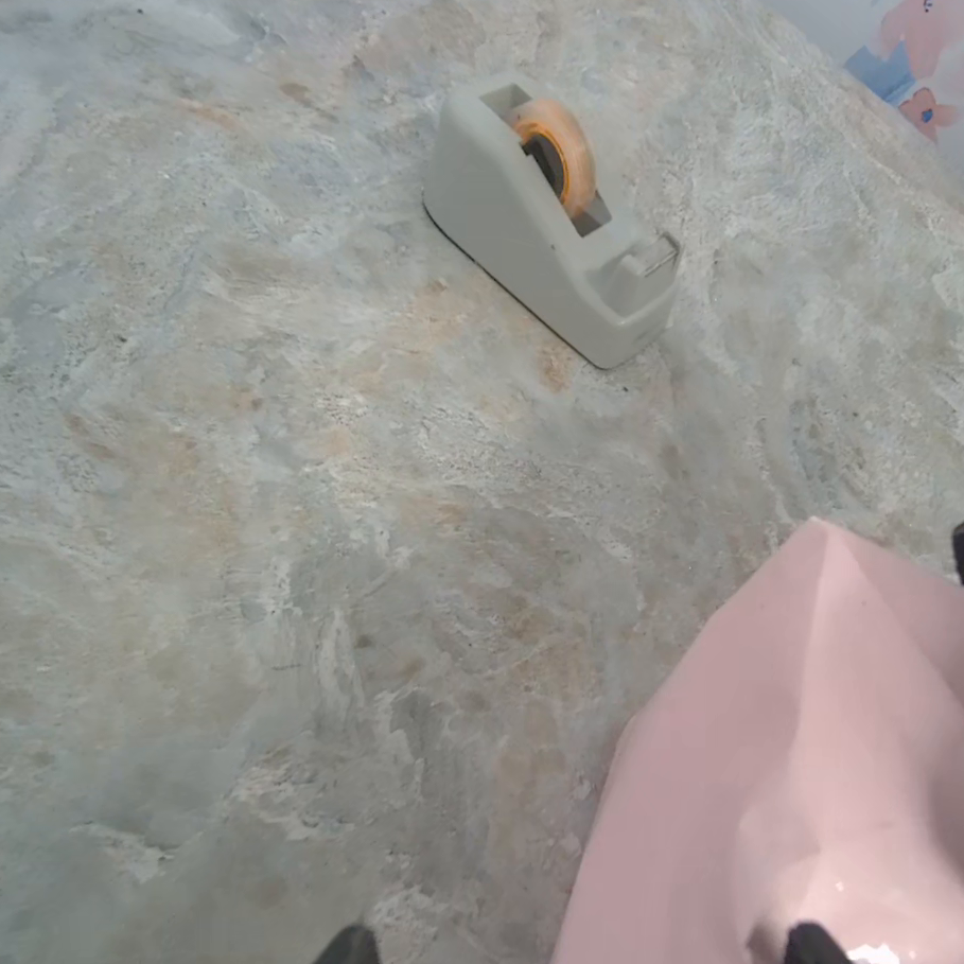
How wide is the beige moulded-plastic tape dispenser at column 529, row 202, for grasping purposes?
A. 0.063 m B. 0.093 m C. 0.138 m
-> A. 0.063 m
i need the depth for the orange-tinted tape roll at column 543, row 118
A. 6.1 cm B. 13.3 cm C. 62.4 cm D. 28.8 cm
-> D. 28.8 cm
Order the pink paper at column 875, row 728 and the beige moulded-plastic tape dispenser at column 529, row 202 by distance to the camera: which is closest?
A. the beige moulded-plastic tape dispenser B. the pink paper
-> B. the pink paper
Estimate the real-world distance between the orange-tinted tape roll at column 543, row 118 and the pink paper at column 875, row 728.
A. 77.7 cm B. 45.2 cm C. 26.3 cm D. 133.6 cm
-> C. 26.3 cm
